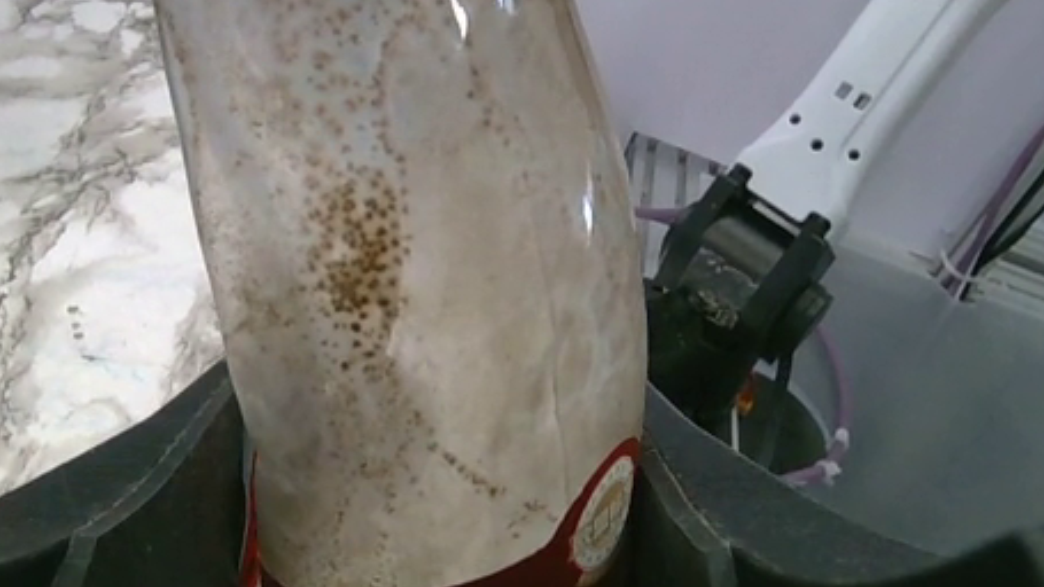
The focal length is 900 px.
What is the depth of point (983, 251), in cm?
75.1
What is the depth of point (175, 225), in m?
0.55
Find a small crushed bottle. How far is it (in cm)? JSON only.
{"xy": [409, 177], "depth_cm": 8.4}
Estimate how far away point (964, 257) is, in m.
0.76
